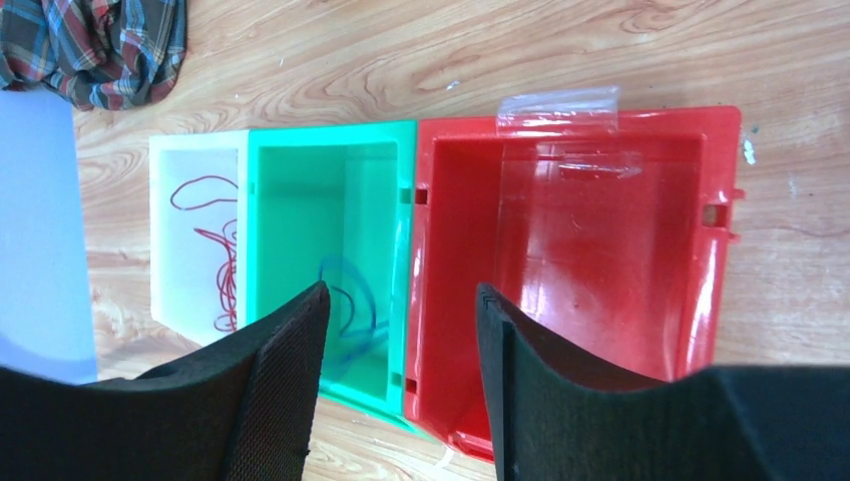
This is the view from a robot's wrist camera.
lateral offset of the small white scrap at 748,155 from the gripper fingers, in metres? right by 0.15 m
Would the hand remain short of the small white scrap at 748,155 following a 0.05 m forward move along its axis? yes
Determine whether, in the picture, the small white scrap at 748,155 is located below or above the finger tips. above
